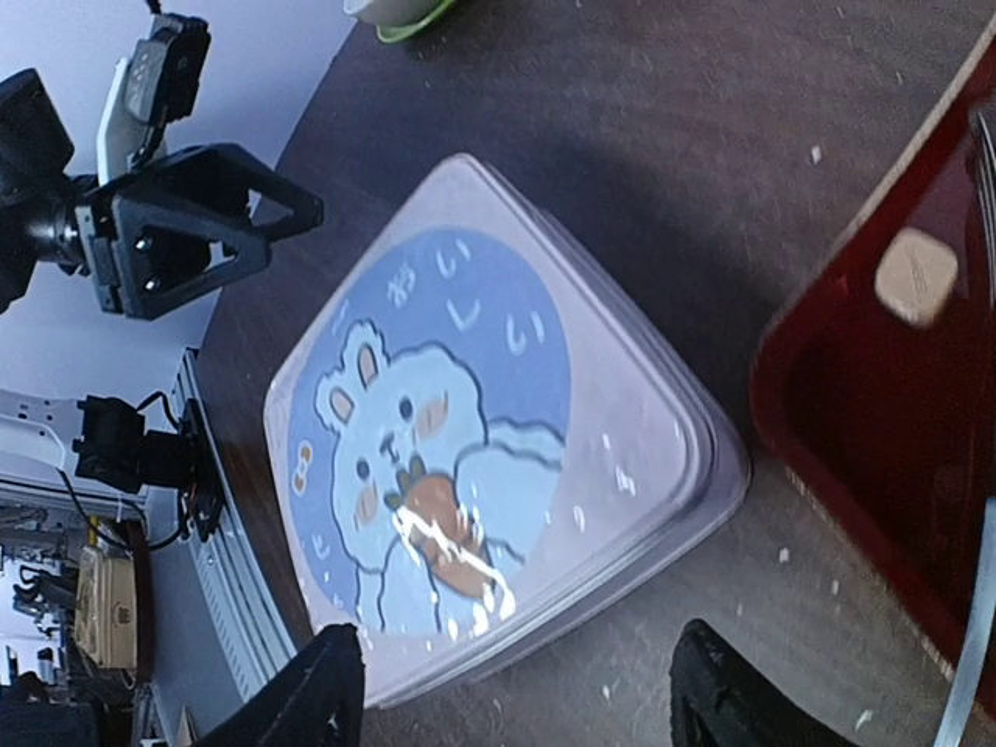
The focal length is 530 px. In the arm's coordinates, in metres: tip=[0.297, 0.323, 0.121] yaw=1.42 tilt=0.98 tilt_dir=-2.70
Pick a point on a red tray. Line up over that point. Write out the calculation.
Red tray: pixel (873, 405)
Spot straight below the gripper: (707, 596)
Offset right in the picture ≈ 0.068 m
Offset up in the picture ≈ 0.056 m
Picture right, in the arm's axes = (cos(yaw), sin(yaw)) = (cos(1.42), sin(1.42)) = (0.150, 0.989)
Picture up, in the arm's axes = (-sin(yaw), cos(yaw)) = (-0.989, 0.150)
Move = offset right · picture right + offset up · picture up = 0.068 · (0.150, 0.989) + 0.056 · (-0.989, 0.150) = (-0.045, 0.076) m
Goal = tip + move = (0.297, 0.323) + (-0.045, 0.076) = (0.252, 0.399) m
Length of the move = √((-0.045)² + 0.076²) = 0.088 m
Lined up to begin with (within 0.02 m)? 0.088 ≥ 0.02, so no
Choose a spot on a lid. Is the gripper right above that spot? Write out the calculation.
Lid: pixel (483, 434)
Spot straight below the gripper: (707, 596)
Offset right in the picture ≈ -0.045 m
Offset up in the picture ≈ 0.058 m
Picture right, in the arm's axes = (cos(yaw), sin(yaw)) = (cos(1.42), sin(1.42)) = (0.150, 0.989)
Picture up, in the arm's axes = (-sin(yaw), cos(yaw)) = (-0.989, 0.150)
Move = offset right · picture right + offset up · picture up = -0.045 · (0.150, 0.989) + 0.058 · (-0.989, 0.150) = (-0.064, -0.036) m
Goal = tip + move = (0.297, 0.323) + (-0.064, -0.036) = (0.233, 0.287) m
Length of the move = √((-0.064)² + (-0.036)²) = 0.073 m
Lined up (within 0.02 m)? 0.073 ≥ 0.02, so no
